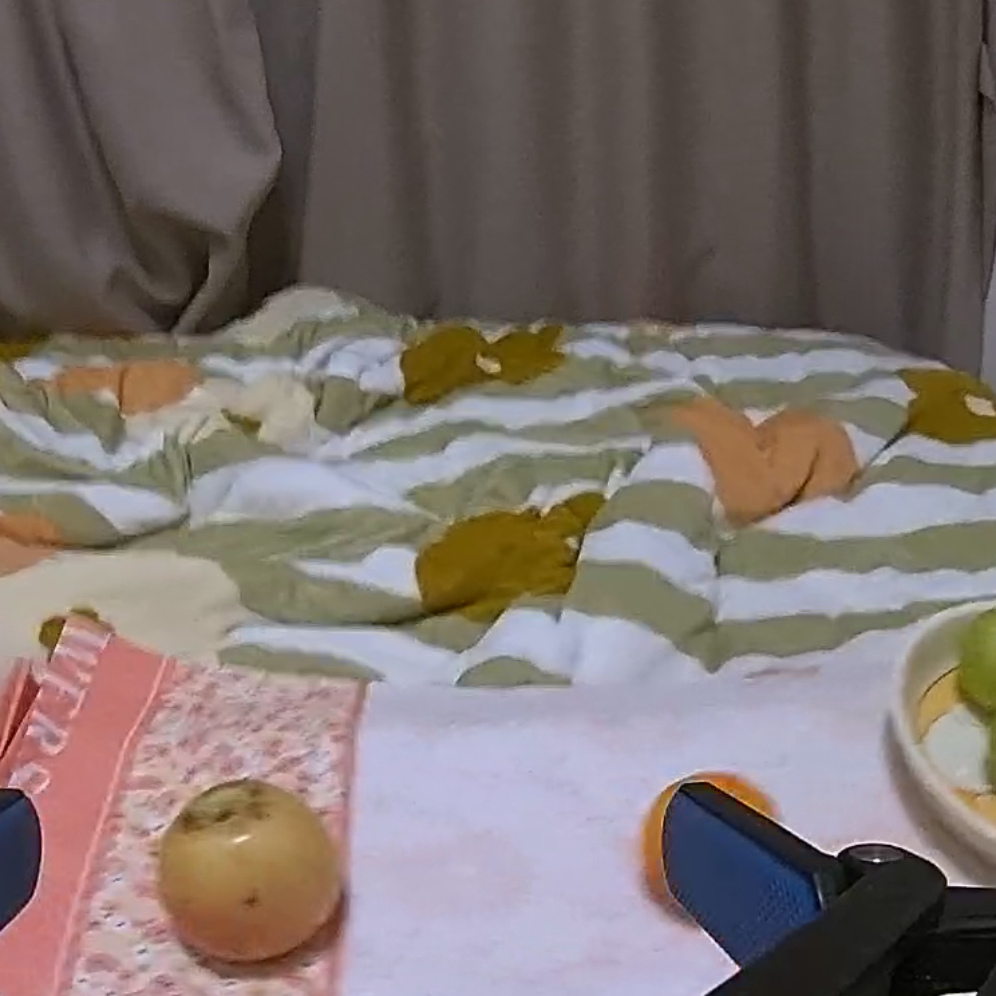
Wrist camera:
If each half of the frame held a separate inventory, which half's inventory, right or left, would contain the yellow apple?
Left.
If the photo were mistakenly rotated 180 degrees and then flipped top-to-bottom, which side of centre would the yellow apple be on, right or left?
Right.
